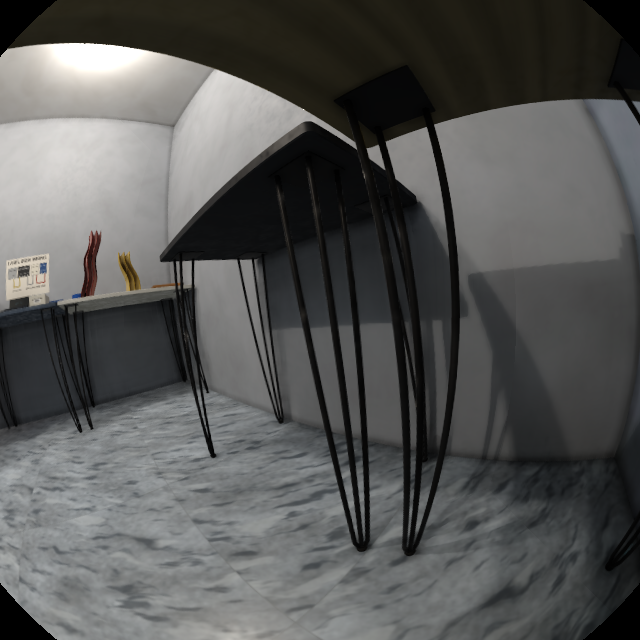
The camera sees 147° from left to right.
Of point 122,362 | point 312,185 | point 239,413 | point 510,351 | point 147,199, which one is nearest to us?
point 312,185

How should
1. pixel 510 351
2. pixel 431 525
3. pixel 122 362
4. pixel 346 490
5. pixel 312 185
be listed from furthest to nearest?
1. pixel 122 362
2. pixel 346 490
3. pixel 510 351
4. pixel 431 525
5. pixel 312 185

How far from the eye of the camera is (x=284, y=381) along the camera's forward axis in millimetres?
1031

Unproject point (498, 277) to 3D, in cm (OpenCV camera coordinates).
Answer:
(41.8, -9.9, 47.5)

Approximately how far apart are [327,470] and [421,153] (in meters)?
0.944

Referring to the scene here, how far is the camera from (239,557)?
1.114ft

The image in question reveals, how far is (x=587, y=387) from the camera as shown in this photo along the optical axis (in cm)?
33.4

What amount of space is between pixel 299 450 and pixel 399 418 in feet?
1.191

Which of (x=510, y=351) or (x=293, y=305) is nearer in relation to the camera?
(x=510, y=351)

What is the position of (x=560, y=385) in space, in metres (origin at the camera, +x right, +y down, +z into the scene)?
(0.580, 0.158, 0.388)

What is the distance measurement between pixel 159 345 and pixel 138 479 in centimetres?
143.8

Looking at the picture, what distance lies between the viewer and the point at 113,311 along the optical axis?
1487 millimetres

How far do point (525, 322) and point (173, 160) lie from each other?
2711mm

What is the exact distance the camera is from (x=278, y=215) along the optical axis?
553mm

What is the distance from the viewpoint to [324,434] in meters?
0.885

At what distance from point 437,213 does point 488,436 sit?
610mm

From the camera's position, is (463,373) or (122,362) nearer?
(463,373)

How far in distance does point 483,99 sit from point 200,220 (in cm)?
55.5

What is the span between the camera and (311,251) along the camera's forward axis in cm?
82.9

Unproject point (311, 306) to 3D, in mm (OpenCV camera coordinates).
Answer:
(-30, -47, 867)

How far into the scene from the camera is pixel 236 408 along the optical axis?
124.0cm

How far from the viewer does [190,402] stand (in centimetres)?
137.4

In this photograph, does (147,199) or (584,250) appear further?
(147,199)
